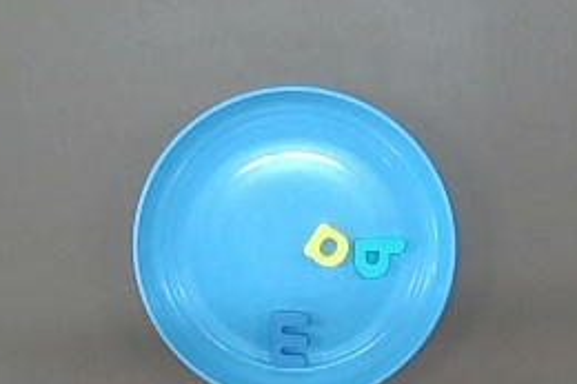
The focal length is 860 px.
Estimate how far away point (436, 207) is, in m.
0.53
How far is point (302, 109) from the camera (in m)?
0.53
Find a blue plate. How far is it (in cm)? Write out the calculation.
Position in the image: (296, 234)
Opposite edges: (134, 246), (453, 246)
Span in pixels = 453 - 134 = 319 px
Real span ≈ 19.6 cm
Depth = focal length × real span / span in pixels = 860 × 19.6 / 319 = 52.8 cm
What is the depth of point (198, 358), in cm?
54.5
